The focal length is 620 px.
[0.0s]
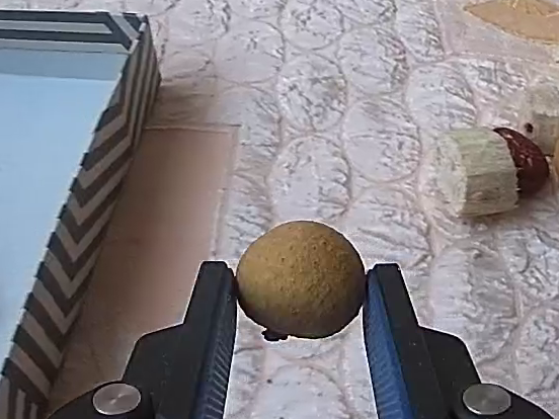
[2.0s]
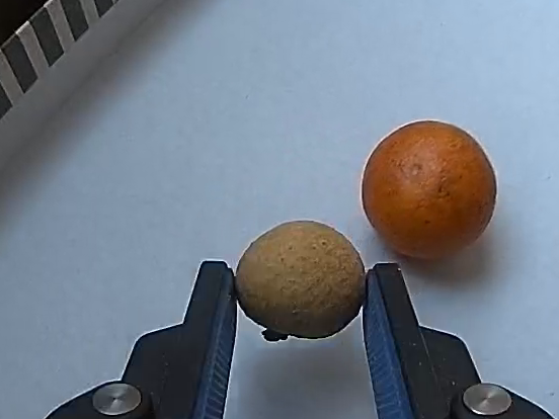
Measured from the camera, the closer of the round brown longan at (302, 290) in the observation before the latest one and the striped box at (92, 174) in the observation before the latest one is the round brown longan.
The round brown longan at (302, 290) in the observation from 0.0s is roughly 0.024 m across.
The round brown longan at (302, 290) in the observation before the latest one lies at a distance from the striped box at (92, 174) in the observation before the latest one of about 0.108 m.
